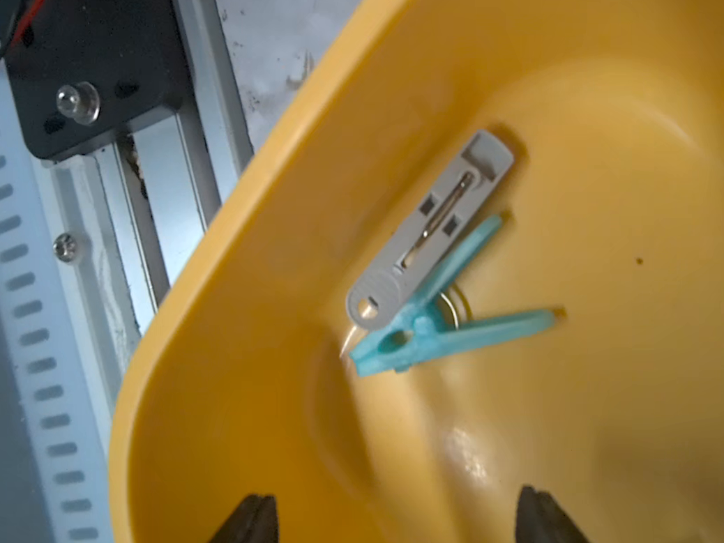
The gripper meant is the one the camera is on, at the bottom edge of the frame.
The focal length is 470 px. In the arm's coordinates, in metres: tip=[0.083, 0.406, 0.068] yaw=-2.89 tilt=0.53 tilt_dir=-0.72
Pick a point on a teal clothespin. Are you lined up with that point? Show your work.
Teal clothespin: at (420, 338)
Going straight down, the gripper lands at: (451, 431)
Gap right in the image: about -0.005 m
Gap up in the image: about 0.028 m
Image right, in the arm's axes = (cos(yaw), sin(yaw)) = (cos(-2.89), sin(-2.89)) = (-0.969, -0.249)
Image up, in the arm's axes = (-sin(yaw), cos(yaw)) = (0.249, -0.969)
Move = gap right * image right + gap up * image up = -0.005 * (-0.969, -0.249) + 0.028 * (0.249, -0.969) = (0.012, -0.026) m
Target = tip + move = (0.083, 0.406) + (0.012, -0.026) = (0.095, 0.380) m
Distance to move = sqrt(0.012^2 + (-0.026)^2) = 0.029 m
Lined up (within 0.02 m)? 0.029 >= 0.02, so no
